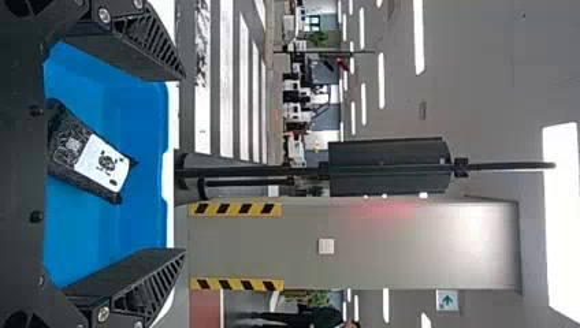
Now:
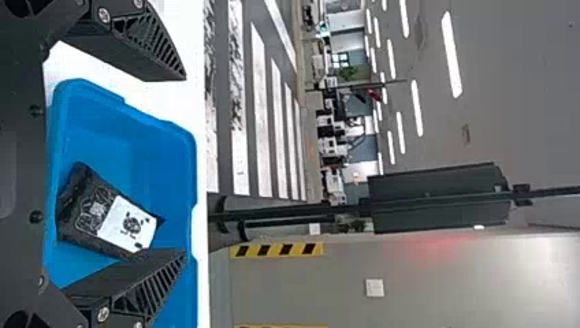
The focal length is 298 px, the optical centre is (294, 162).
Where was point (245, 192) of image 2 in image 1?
[206, 151]
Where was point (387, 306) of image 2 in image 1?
[336, 263]
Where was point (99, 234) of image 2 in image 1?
[76, 168]
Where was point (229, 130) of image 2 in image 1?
[192, 86]
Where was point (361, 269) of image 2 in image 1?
[316, 230]
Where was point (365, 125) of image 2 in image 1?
[331, 93]
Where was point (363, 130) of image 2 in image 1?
[328, 99]
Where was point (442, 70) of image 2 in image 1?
[409, 45]
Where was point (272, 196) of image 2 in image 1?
[234, 157]
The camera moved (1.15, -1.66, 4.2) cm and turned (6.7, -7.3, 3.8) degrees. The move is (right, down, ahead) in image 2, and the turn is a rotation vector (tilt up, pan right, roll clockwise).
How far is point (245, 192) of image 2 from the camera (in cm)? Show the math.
Same point in image 1: (206, 151)
Lens distortion: small
With the camera's turn undone = (206, 151) rotated by (-6.7, 7.3, -3.8) degrees = (246, 190)
Parallax in y = 190 - 192 = -2 px, too small to triangulate
Depth: about 302.0 cm
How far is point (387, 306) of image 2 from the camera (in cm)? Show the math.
Same point in image 1: (336, 263)
Lens distortion: small
With the camera's turn undone = (336, 263) rotated by (-6.7, 7.3, -3.8) degrees = (387, 303)
Parallax in y = 303 - 306 = -3 px, too small to triangulate
Depth: about 220.9 cm
